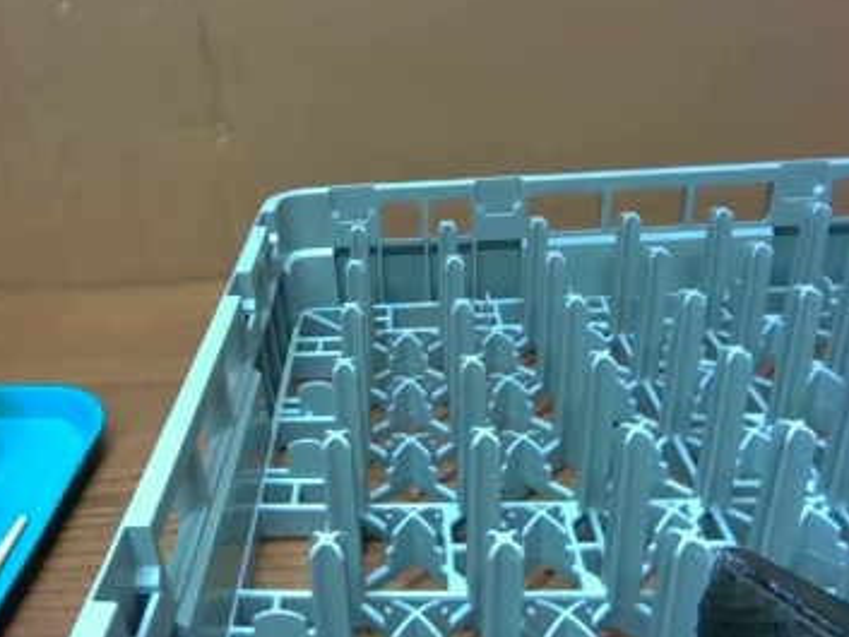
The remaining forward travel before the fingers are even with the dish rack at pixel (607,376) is two hundred eight millimetres.
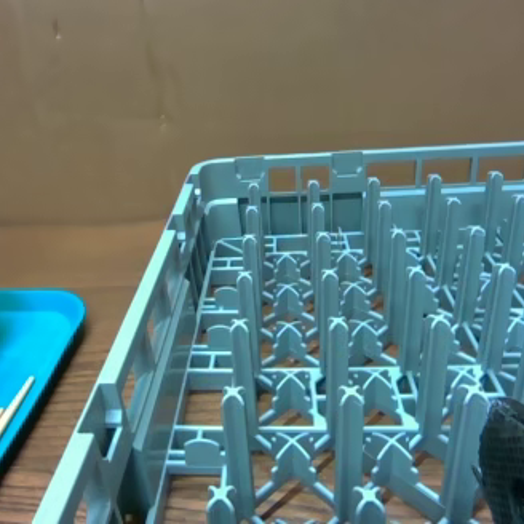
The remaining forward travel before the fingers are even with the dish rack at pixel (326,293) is two hundred forty-eight millimetres.
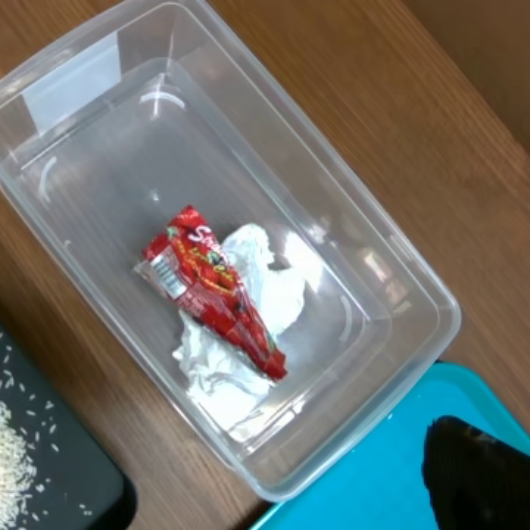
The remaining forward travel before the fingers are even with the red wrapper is two hundred thirty-two millimetres.
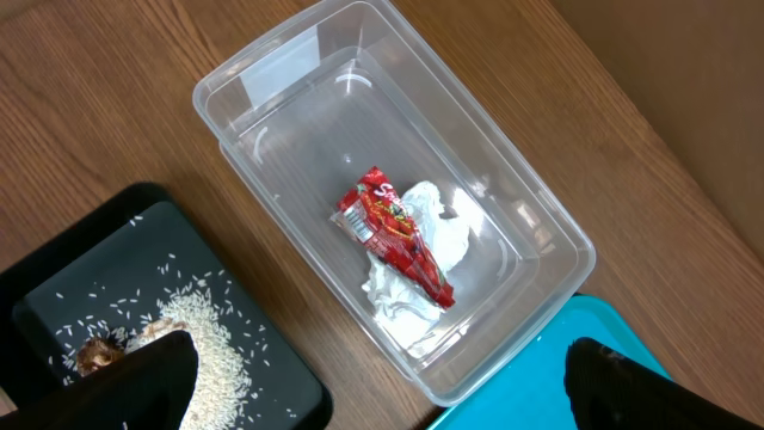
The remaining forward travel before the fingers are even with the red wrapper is two hundred thirty-two millimetres.
